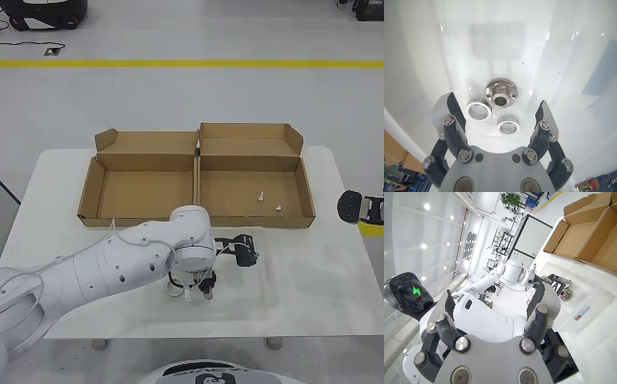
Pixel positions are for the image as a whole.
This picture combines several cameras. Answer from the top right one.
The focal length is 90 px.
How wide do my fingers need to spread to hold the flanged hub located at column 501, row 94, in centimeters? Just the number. 5.4
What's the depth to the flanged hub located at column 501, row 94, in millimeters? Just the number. 125
